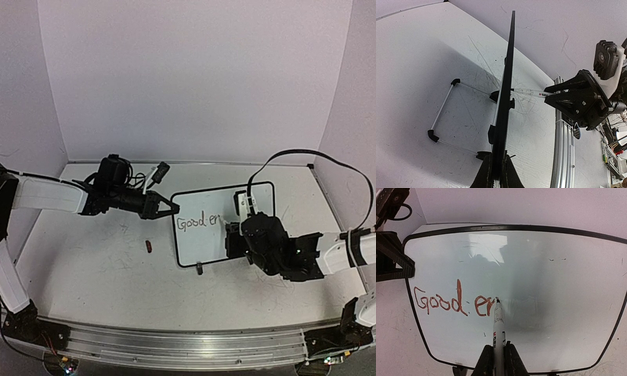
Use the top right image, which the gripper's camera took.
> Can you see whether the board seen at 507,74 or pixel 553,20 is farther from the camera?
Pixel 553,20.
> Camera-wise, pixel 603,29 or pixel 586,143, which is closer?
Pixel 603,29.
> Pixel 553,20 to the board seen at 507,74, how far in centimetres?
56.9 cm.
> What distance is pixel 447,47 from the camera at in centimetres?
36.4 cm.
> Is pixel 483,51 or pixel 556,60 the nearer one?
Pixel 483,51.
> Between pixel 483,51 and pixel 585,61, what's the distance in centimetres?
50.1 cm.
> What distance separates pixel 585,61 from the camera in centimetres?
56.1 cm.
